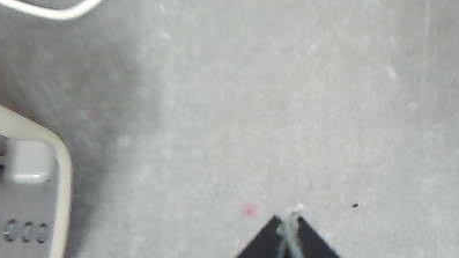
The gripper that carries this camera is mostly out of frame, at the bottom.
Compared with the fingertips, the button at (27,160) sits off to the side by 16.1 cm left.
The approach depth from the fingertips to the button at (27,160) is about 18.3 cm.
